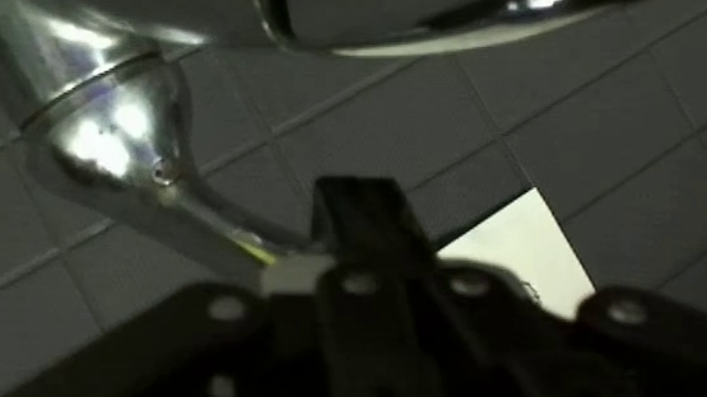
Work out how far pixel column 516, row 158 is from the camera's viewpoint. about 44.3 cm
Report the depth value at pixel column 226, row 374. about 11.3 cm
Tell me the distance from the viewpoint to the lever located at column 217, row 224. about 24.0 cm
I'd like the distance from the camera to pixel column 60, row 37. about 22.1 cm
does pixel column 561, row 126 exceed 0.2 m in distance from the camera yes
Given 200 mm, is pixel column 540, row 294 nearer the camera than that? no
